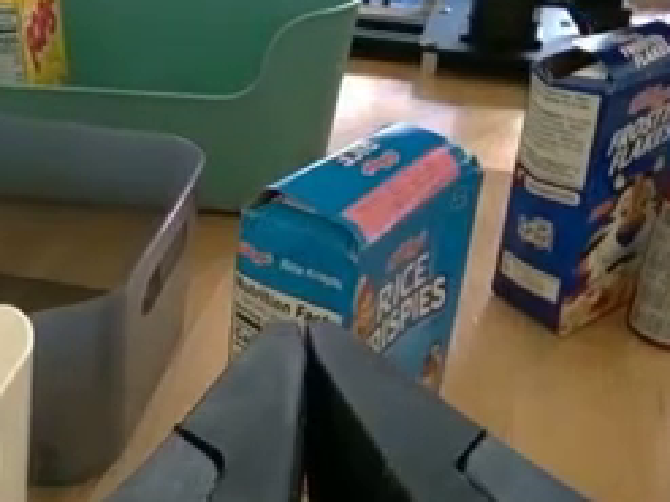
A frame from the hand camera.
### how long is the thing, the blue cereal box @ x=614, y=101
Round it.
5 in

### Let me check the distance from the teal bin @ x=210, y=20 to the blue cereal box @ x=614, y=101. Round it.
12 in

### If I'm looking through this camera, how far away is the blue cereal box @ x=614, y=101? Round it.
14 in

